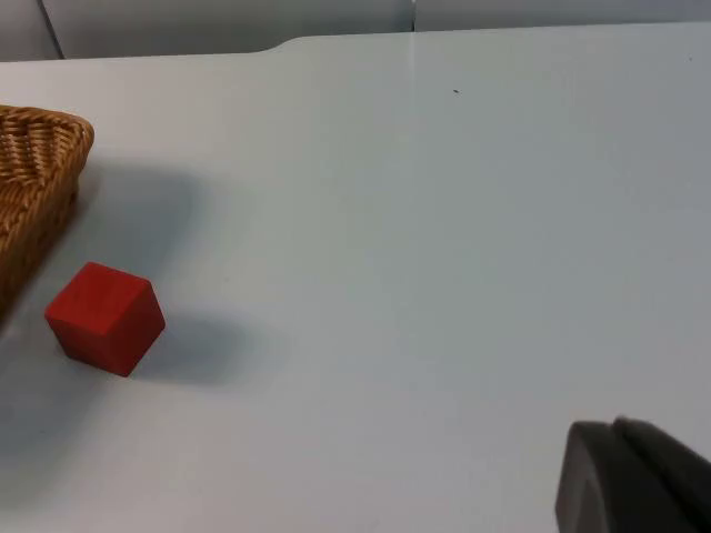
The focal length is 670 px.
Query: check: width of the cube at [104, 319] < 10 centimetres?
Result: yes
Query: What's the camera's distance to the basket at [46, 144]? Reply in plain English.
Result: I'd say 57.6 centimetres.
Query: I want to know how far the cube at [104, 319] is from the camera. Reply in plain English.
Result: Its depth is about 42.8 centimetres.
